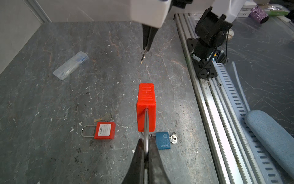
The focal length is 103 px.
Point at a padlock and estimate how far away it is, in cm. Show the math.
Location: (145, 105)
Edges: (136, 107), (156, 107)
Size in the image = 156 - 136 = 20 px
True size: about 2.0 cm
Distance from the camera = focal length * true size / size in the image = 103 * 2.0 / 20 = 10.3 cm
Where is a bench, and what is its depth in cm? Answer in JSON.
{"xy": [63, 103], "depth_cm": 32.5}
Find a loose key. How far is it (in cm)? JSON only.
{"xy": [104, 118], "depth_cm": 30.1}
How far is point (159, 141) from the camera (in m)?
0.259
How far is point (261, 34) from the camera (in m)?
0.484
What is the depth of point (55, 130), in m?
0.287
